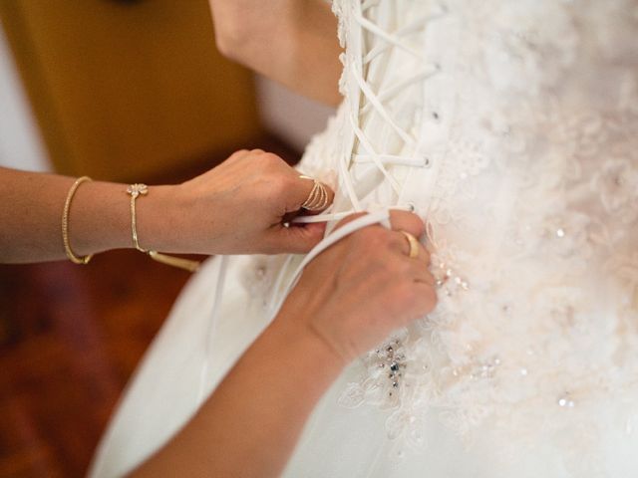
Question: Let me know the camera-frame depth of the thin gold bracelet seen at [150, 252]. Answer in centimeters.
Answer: Around 59.8 cm.

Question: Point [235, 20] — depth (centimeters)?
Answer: 63.5 cm, roughly.

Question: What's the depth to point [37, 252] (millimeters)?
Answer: That's 611 mm.

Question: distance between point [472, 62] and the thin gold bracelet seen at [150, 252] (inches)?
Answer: Just about 9.4 in.

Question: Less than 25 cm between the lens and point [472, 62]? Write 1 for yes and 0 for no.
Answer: 0

